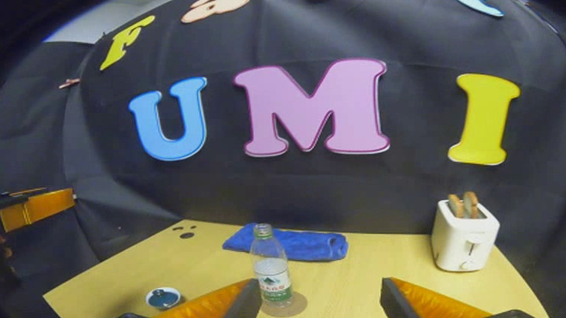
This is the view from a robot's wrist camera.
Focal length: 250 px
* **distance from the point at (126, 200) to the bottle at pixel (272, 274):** 76.7 centimetres.
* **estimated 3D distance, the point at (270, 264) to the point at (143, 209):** 72.8 centimetres.
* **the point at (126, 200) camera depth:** 82.7 centimetres.
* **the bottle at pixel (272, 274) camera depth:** 35.7 centimetres.
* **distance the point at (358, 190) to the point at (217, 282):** 44.4 centimetres.
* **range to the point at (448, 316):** 6.7 centimetres.
